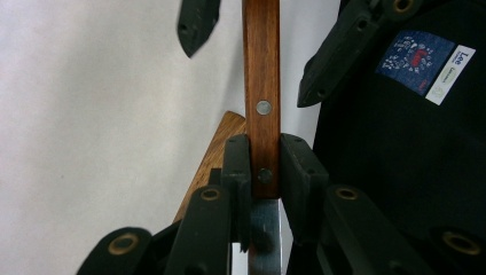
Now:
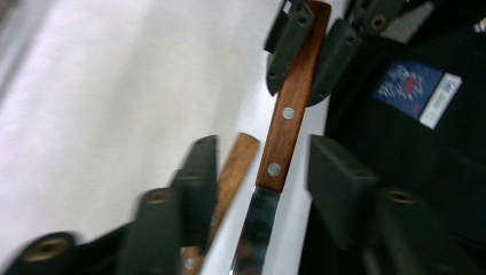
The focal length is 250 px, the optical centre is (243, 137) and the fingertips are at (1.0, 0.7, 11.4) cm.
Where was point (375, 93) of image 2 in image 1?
[378, 67]
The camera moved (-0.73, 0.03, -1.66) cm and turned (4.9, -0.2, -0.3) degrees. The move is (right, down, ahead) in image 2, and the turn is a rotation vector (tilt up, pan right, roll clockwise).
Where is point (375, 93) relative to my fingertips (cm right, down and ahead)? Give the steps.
In image 1: (378, 67)
Lens distortion: small
Without the rotation = (378, 67) rotated by (-4.9, 0.2, 0.3) degrees = (377, 90)
Shift in y = 90 − 93 = -3 px, too small to triangulate
Estimated depth ≈ 22.4 cm
Right of the camera ≈ 12.0 cm
Down from the camera ≈ -4.0 cm
From the fingertips = (right, down, depth) − fingertips = (12.0, -4.0, 22.4) − (1.0, 0.7, 11.4) = (11.0, -4.7, 11.0) cm
If I closed now, would that point be between the fingertips? no
